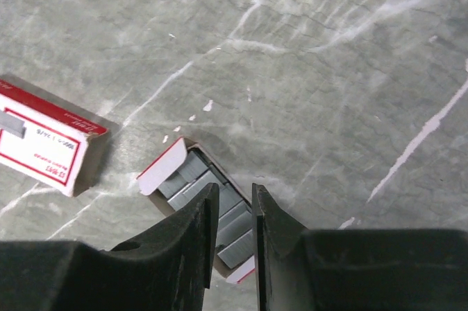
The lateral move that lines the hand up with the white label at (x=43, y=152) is 10.0 cm to the left.
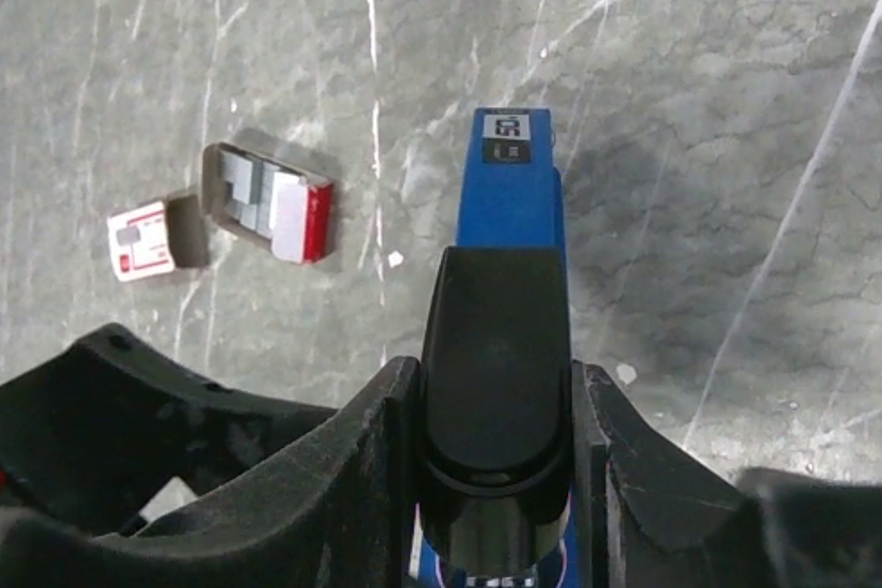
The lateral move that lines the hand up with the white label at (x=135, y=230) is 20.7 cm to the left.
